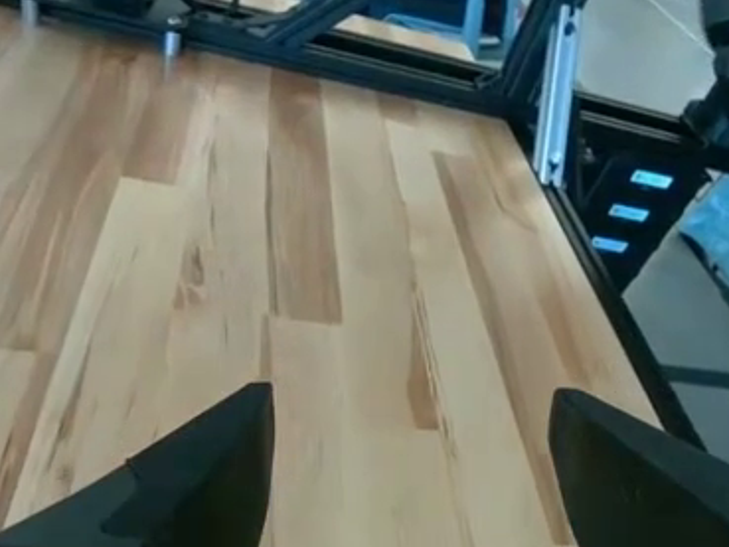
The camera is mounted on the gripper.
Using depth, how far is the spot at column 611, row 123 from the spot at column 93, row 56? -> 46.9 centimetres
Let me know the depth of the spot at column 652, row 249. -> 71.8 centimetres.
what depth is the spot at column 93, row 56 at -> 49.0 centimetres from the camera.
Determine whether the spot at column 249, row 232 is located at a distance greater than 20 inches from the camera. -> no
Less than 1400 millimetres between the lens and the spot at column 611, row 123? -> yes
